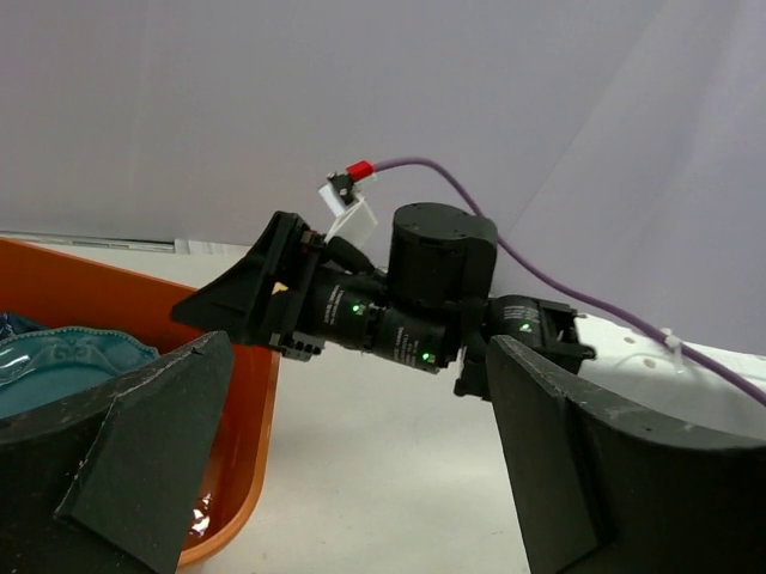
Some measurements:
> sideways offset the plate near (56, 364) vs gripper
left by 28.7 cm
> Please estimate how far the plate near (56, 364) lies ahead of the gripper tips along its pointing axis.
13.5 cm
